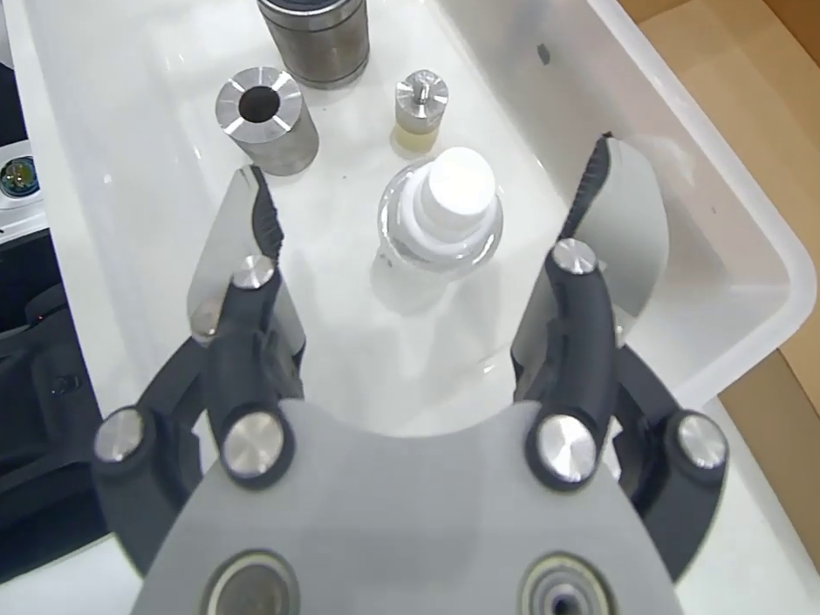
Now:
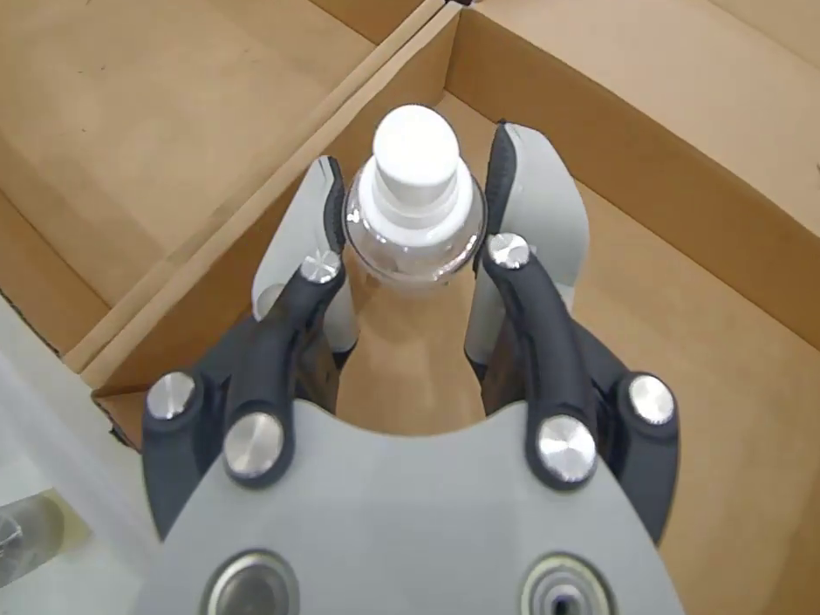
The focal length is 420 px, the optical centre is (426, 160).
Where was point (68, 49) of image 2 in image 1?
out of view
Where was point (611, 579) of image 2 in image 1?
on the gripper
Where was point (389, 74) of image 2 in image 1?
out of view
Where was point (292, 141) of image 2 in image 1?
out of view
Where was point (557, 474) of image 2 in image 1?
on the gripper
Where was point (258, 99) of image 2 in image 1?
out of view
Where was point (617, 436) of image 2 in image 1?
on the gripper
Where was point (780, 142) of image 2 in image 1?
out of view
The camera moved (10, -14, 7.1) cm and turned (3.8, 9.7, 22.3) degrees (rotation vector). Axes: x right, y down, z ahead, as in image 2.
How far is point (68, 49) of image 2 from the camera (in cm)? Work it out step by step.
In image 1: out of view, so can't triangulate
Depth ≈ 24.7 cm
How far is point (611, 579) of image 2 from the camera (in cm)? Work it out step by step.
In image 1: it moves with the camera, so can't triangulate
Depth ≈ 4.4 cm
